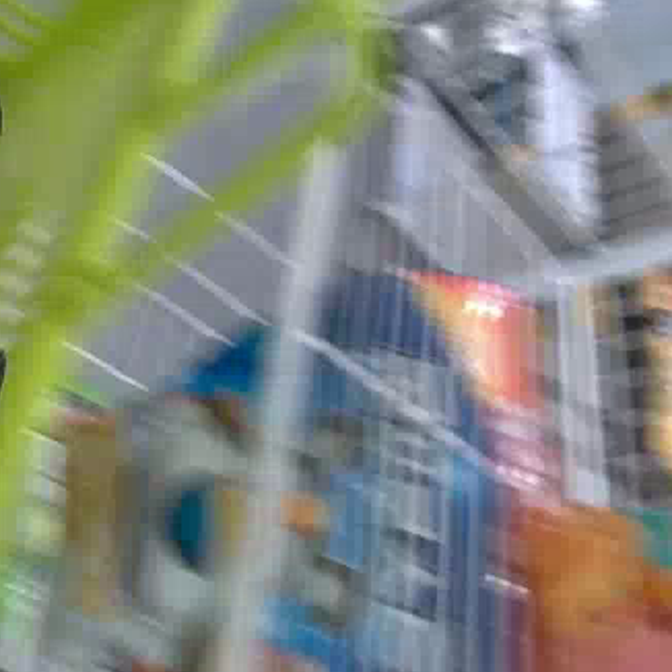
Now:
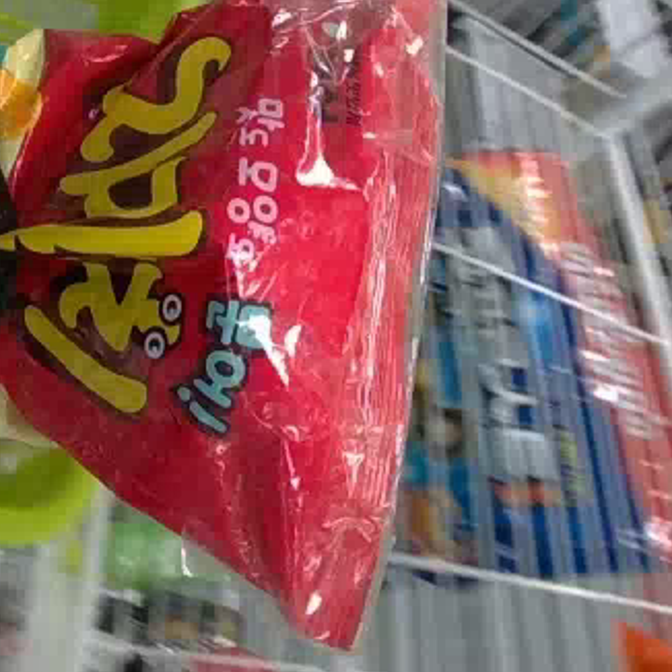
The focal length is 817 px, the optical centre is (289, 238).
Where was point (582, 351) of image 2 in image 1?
[499, 533]
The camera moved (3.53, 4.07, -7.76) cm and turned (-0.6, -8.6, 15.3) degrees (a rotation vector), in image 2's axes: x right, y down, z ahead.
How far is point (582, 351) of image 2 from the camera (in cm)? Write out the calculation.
In image 1: (499, 533)
Lens distortion: small
With the camera's turn undone = (499, 533) rotated by (0.6, 8.6, -15.3) degrees = (709, 454)
Parallax in x = 709 - 582 = 127 px
Pixels from centre = 709 - 289 = 420 px
Depth = (focal length * move right - pixels from centre * move ahead) / parallax = (817 * 3.53 - 420 * (-7.76)) / 127 = (2884.01 - (-3259.2)) / 127 = 6143.21 / 127 = 48.4 cm
